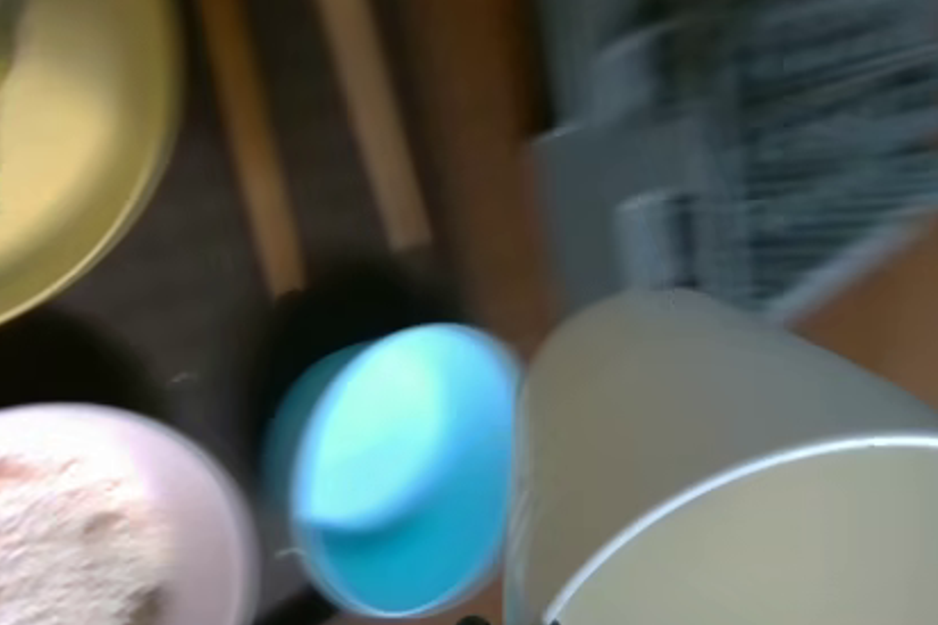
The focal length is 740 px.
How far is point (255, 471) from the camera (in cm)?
29.7
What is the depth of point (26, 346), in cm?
23.3
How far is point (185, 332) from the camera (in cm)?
26.9
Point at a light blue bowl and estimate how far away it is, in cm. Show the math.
Pixel: (389, 444)
Endpoints: (383, 614), (395, 335)
Apparent size = sqrt((395 - 383)^2 + (614 - 335)^2) = 279 px
Physical size: about 11.7 cm
Depth = focal length * physical size / apparent size = 740 * 11.7 / 279 = 31.0 cm
